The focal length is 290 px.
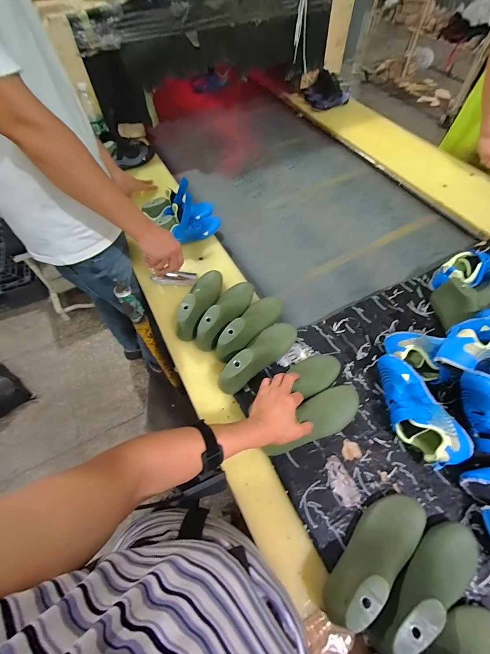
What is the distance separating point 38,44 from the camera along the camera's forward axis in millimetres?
550

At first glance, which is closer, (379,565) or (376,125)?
(379,565)

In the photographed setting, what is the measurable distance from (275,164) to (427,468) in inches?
44.94

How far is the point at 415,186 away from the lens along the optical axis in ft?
3.432

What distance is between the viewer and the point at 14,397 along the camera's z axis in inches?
48.59

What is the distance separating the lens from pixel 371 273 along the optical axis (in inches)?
34.09

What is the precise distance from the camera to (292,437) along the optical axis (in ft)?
1.514

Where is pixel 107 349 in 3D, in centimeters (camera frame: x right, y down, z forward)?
(-66.3, 11.0, 138.8)

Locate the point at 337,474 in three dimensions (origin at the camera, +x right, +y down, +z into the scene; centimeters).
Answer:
(16.9, 26.9, 52.6)

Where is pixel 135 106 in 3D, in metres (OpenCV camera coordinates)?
(-0.412, -0.828, 1.080)

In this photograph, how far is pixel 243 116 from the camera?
1.397 metres

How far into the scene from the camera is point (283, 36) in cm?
121.0

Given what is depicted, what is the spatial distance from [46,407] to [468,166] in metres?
1.954

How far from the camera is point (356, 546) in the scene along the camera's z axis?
442 mm

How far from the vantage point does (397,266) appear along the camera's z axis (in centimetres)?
87.8

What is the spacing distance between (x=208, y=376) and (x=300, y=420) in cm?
23.7

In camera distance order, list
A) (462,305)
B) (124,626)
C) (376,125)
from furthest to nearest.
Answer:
(376,125) → (462,305) → (124,626)

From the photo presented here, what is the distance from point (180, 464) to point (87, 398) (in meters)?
1.121

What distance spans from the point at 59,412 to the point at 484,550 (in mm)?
1474

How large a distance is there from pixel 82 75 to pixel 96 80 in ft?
0.155

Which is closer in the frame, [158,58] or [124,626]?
[124,626]

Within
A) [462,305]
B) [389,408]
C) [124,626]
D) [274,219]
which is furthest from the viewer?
[274,219]
